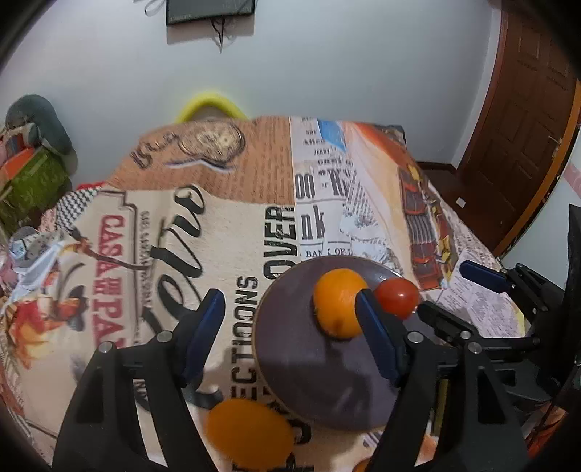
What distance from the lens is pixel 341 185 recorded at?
34.8cm

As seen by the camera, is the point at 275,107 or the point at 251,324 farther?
the point at 275,107

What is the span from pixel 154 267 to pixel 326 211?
23.6 cm

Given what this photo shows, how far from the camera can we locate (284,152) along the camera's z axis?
397 mm

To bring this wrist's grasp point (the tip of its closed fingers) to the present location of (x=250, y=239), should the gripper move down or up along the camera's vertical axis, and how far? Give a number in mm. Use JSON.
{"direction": "up", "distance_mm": 28}

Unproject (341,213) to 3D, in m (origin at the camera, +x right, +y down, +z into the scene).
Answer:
(0.072, -0.029, 0.316)

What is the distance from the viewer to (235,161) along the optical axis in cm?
35.7

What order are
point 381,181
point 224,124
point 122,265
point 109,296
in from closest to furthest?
1. point 109,296
2. point 122,265
3. point 381,181
4. point 224,124

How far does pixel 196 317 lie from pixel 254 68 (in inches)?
45.66

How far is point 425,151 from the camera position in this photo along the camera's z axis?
5.034ft

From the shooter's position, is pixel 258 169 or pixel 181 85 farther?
pixel 181 85

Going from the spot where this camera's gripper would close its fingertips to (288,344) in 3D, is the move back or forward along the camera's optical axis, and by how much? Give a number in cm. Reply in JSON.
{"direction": "forward", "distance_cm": 5.3}

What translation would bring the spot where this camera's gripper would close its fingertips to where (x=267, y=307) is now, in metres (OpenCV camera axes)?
(-0.022, 0.034, 0.070)

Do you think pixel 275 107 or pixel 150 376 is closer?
pixel 150 376

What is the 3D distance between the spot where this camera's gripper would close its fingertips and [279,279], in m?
0.094

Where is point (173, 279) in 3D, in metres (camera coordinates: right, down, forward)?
(-0.124, 0.048, 0.208)

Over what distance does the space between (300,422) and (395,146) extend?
51.3 centimetres

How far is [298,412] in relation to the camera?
0.129 metres

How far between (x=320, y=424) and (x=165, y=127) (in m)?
0.551

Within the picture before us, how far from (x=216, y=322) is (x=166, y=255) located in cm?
16.3

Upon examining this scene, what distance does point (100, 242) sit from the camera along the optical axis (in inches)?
8.36

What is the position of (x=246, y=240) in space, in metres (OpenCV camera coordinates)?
(-0.057, 0.009, 0.276)

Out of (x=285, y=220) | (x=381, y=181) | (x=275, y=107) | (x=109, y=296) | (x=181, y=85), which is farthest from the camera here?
(x=275, y=107)

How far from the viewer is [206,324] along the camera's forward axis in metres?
0.080

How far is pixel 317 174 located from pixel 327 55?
0.983m

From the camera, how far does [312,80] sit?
97.7 cm

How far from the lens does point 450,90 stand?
1.102 metres
